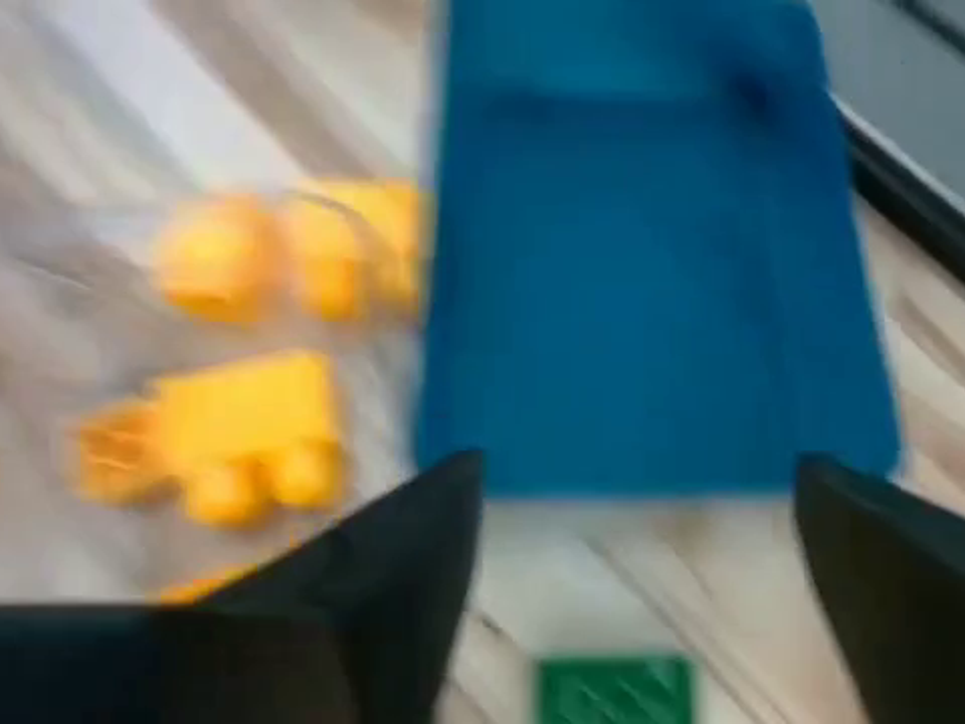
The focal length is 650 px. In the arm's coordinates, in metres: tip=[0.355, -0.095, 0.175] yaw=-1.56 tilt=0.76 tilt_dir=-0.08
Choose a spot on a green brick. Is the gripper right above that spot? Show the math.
Green brick: at (616, 690)
Where the gripper would land: (566, 577)
Error right in the image ≈ 0.019 m
Error up in the image ≈ -0.043 m
Image right, in the arm's axes = (cos(yaw), sin(yaw)) = (cos(-1.56), sin(-1.56)) = (0.011, -1.000)
Image up, in the arm's axes = (-sin(yaw), cos(yaw)) = (1.000, 0.011)
Move = error right × image right + error up × image up = 0.019 × (0.011, -1.000) + (-0.043) × (1.000, 0.011) = (-0.043, -0.019) m
Goal = tip + move = (0.355, -0.095) + (-0.043, -0.019) = (0.312, -0.114) m
Length of the move = √((-0.043)² + (-0.019)²) = 0.047 m
Lined up (within 0.02 m)? 0.047 ≥ 0.02, so no
